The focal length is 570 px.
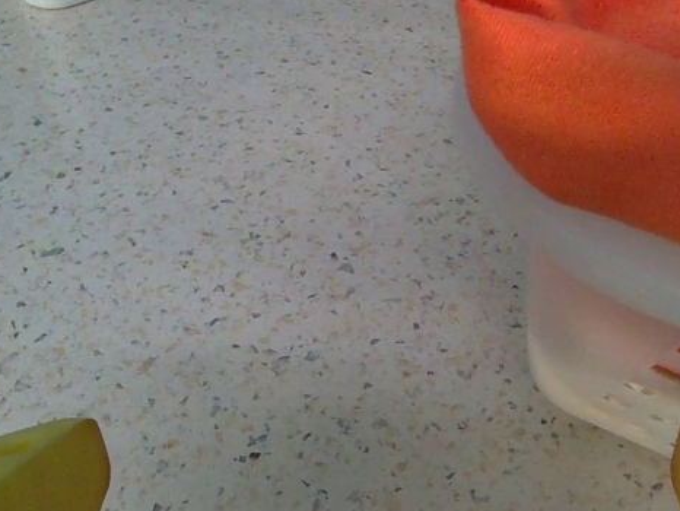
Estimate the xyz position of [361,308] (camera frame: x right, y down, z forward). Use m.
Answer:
(0.007, 0.017, 0.189)

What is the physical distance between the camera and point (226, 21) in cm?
29.7

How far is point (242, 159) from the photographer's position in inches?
9.13

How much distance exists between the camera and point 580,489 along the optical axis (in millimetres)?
153

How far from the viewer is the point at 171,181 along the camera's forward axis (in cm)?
22.4

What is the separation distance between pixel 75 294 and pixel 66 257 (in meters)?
0.017

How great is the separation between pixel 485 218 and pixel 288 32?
151 mm

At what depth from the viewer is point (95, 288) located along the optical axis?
19.3cm

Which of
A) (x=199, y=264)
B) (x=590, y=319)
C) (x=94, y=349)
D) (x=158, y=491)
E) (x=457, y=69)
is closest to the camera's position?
(x=590, y=319)

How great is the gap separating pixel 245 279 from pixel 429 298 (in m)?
0.062

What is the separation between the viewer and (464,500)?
152 mm

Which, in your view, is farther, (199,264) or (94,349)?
(199,264)

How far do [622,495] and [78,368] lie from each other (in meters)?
0.159

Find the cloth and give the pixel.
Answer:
(671,56)

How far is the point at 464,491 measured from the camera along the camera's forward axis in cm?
15.3

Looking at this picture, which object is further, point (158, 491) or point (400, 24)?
point (400, 24)

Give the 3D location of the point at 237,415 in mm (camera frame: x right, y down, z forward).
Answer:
(-29, 45, 167)

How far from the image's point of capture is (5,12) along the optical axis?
29.7cm
